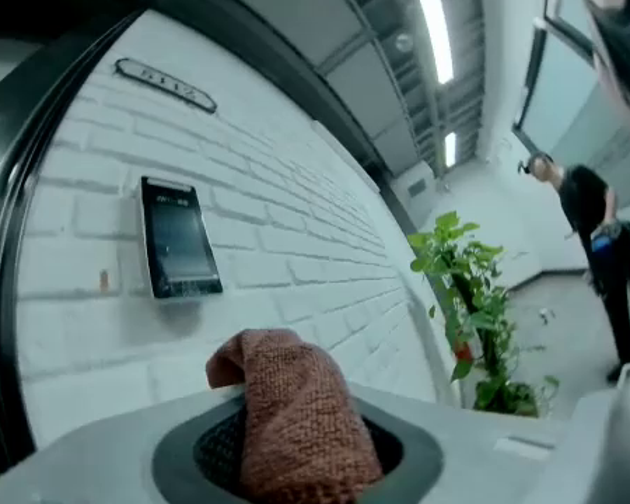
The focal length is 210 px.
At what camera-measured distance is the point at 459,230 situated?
1.32 metres

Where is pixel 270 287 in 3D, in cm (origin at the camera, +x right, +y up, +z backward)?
(-6.6, -5.3, -30.7)

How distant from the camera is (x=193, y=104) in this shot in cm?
40.7

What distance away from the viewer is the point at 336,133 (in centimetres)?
268.0

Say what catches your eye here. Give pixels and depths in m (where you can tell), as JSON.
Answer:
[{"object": "cloth", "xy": [296, 409]}, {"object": "keypad", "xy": [178, 238], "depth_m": 0.189}, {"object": "person", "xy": [602, 256]}]

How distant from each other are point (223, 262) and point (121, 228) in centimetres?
12.7

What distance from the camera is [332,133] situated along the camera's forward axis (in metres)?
2.63

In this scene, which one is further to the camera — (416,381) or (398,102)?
(398,102)

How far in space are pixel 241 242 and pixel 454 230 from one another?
57.94 inches

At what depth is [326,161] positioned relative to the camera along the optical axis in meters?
1.26

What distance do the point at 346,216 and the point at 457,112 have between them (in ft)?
13.01

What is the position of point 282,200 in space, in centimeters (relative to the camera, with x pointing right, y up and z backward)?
(-7.6, 12.1, -49.1)

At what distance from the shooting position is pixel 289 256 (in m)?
0.39

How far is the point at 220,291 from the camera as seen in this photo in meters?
0.20

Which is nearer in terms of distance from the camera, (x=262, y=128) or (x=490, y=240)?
(x=262, y=128)

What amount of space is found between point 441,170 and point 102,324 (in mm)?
6167

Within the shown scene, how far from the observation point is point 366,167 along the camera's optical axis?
3554mm

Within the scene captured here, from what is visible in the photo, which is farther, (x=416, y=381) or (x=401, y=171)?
(x=401, y=171)
